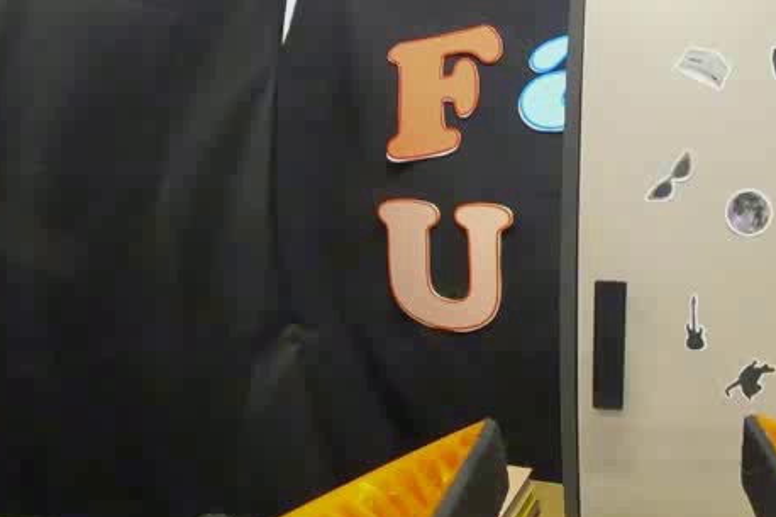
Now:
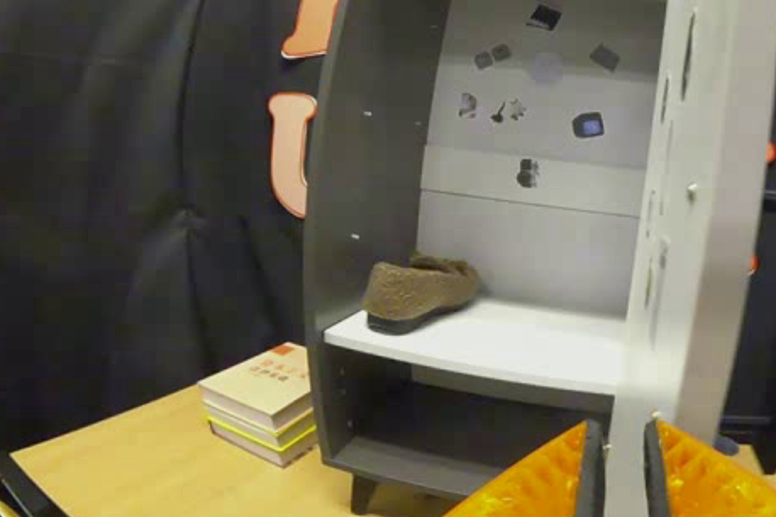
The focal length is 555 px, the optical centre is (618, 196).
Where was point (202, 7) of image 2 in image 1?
[277, 97]
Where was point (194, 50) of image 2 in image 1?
[275, 140]
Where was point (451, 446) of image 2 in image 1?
out of view
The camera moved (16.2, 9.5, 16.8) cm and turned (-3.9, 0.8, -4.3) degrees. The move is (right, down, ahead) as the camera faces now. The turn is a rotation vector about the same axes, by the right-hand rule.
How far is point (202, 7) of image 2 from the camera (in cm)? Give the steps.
Same point in image 1: (277, 97)
Lens distortion: too large to triangulate
Estimated depth ≈ 99.5 cm
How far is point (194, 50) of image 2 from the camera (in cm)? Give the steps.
Same point in image 1: (275, 140)
Lens distortion: too large to triangulate
Estimated depth ≈ 99.2 cm
